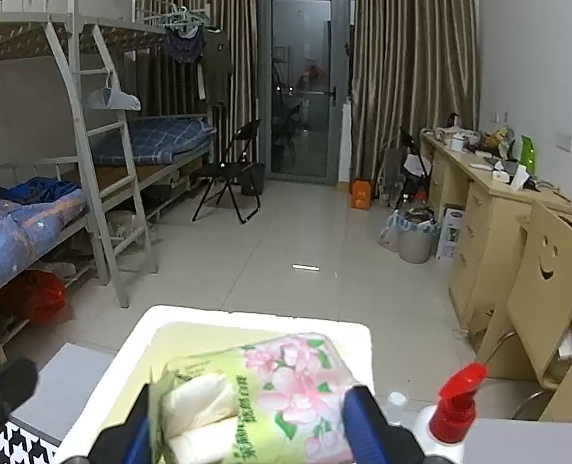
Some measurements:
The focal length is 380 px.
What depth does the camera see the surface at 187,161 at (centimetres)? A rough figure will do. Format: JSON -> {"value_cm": 304}
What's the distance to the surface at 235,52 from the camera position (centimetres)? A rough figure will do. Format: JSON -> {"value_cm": 334}
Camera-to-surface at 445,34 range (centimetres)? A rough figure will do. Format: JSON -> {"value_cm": 296}
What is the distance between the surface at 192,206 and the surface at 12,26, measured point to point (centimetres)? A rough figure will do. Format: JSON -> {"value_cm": 219}
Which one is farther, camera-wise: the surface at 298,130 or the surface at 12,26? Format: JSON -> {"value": "surface at 298,130"}
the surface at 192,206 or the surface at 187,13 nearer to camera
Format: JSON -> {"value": "surface at 187,13"}
